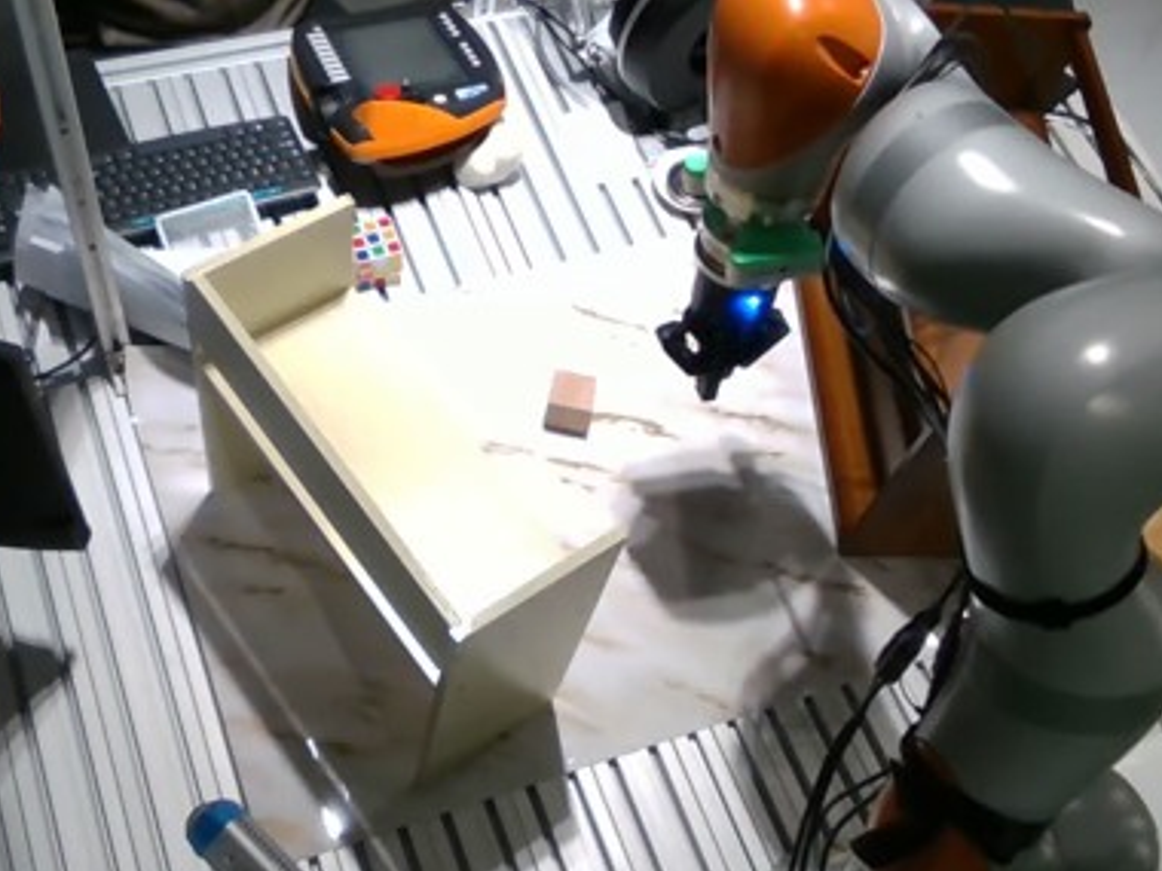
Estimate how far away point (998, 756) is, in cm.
91.1
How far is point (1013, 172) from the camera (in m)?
0.862
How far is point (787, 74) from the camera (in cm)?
99.7
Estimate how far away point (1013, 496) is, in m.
0.780
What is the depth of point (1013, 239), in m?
0.858
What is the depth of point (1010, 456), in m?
0.769
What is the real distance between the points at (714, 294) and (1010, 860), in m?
0.538
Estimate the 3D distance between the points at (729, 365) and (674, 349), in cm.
6.8
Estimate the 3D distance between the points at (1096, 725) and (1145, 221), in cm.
31.2
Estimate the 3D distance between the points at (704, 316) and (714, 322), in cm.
1.4
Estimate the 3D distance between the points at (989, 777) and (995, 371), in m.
0.291
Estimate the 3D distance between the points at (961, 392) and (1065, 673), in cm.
19.7
